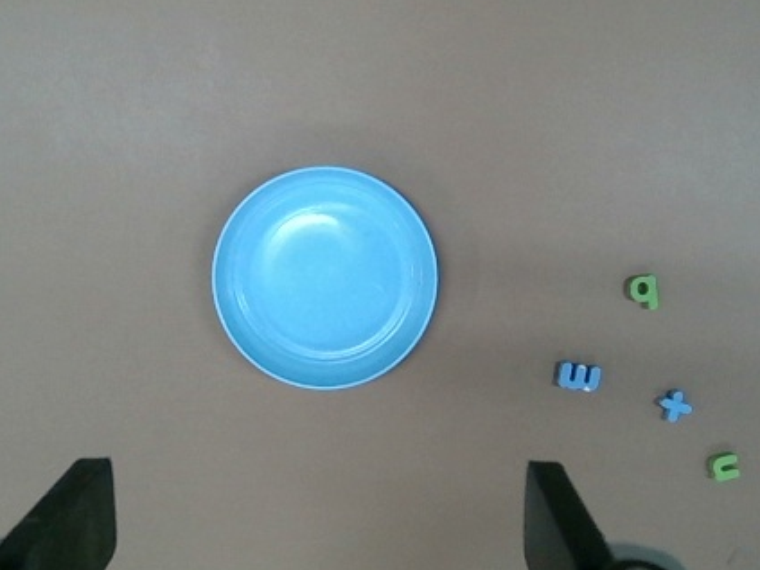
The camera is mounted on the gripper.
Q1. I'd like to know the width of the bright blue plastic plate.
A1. around 19.9 cm

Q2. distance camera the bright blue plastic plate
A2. around 63.5 cm

